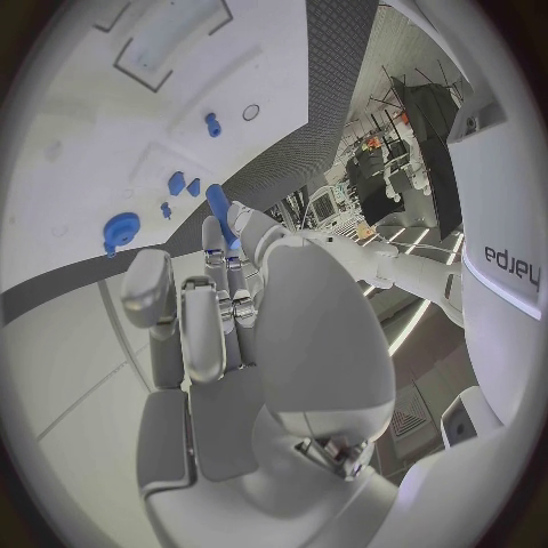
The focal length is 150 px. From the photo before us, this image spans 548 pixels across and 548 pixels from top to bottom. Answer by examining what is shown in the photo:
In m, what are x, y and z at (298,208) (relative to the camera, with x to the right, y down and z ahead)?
(0.156, -0.275, 0.776)

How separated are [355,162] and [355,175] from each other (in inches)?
5.28

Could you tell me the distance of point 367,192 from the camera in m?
2.133

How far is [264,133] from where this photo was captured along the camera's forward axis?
192mm

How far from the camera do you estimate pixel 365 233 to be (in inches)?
130.24

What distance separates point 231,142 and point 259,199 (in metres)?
0.290

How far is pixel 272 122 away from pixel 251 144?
0.138 ft

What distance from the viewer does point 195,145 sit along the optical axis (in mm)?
146

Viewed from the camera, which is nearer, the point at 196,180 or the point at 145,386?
the point at 196,180

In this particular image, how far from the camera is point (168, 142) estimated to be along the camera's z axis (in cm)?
11.8

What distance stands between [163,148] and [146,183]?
0.161ft

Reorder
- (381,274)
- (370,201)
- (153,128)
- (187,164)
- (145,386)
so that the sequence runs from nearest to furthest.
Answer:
(153,128) → (187,164) → (381,274) → (145,386) → (370,201)

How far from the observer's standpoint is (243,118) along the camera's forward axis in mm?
148

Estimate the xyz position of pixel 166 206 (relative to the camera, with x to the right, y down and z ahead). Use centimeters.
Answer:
(-15.7, -8.2, 19.5)

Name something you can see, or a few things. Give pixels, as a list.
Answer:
- smooth blue peg (219, 210)

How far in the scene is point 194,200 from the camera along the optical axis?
0.830 ft

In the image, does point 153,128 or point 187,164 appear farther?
point 187,164

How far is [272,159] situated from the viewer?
0.280m
